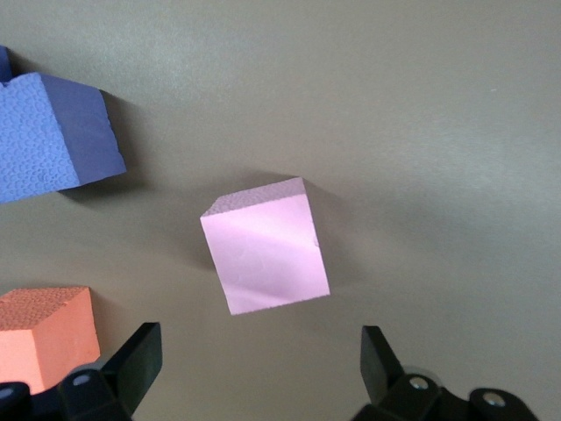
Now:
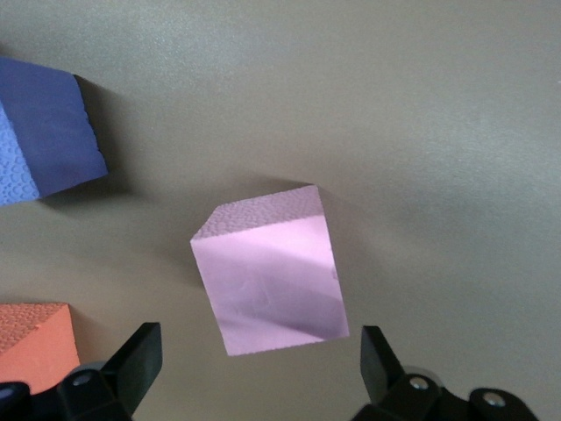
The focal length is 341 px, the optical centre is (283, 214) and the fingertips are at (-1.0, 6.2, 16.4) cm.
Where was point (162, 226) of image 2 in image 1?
[172, 215]
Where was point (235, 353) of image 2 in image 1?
[237, 312]
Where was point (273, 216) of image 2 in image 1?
[266, 198]
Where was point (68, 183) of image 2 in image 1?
[98, 176]
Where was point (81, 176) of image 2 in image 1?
[107, 172]
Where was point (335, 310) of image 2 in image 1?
[317, 272]
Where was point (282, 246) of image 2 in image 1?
[274, 221]
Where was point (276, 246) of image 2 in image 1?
[269, 221]
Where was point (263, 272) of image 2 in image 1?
[259, 243]
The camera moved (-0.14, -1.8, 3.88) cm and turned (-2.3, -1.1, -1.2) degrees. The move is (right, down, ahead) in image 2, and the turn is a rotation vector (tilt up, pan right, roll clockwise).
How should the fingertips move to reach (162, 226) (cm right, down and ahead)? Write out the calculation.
Same point in image 1: (172, 215)
Lens distortion: small
With the camera's turn undone = (172, 215) rotated by (2.3, 1.1, 1.2) degrees = (179, 199)
Parallax in y = 199 − 226 = -27 px
Pixels from centre = 199 − 214 = -15 px
Depth = (focal length × move down − pixels from centre × move ahead) / parallax = (341 × (-1.8) − (-15) × 3.88) / (-27) = (-613.8 − (-58.2)) / (-27) = -555.6 / (-27) = 20.6 cm
Right of the camera = (x − centre x) × depth / focal length = (162 − 283) × 20.6 / 341 = -7.3 cm
Down from the camera = (y − centre y) × depth / focal length = (226 − 214) × 20.6 / 341 = 0.7 cm
From the fingertips = (right, down, depth) − fingertips = (-7.3, 0.7, 20.6) − (-1.0, 6.2, 16.4) = (-6.3, -5.5, 4.2) cm
Between the fingers? no
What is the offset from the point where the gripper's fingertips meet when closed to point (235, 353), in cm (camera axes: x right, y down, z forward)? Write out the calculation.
Same point in image 1: (237, 312)
Lens distortion: small
With the camera's turn undone = (237, 312) rotated by (2.3, 1.1, 1.2) degrees = (242, 296)
Parallax in y = 296 − 353 = -57 px
Pixels from centre = 296 − 214 = 82 px
Depth = (focal length × move down − pixels from centre × move ahead) / parallax = (341 × (-1.8) − 82 × 3.88) / (-57) = (-613.8 − 318.16) / (-57) = -931.96 / (-57) = 16.4 cm
Right of the camera = (x − centre x) × depth / focal length = (235 − 283) × 16.4 / 341 = -2.3 cm
Down from the camera = (y − centre y) × depth / focal length = (353 − 214) × 16.4 / 341 = 6.7 cm
From the fingertips = (right, down, depth) − fingertips = (-2.3, 6.7, 16.4) − (-1.0, 6.2, 16.4) = (-1.3, 0.5, 0.0) cm
Between the fingers? yes
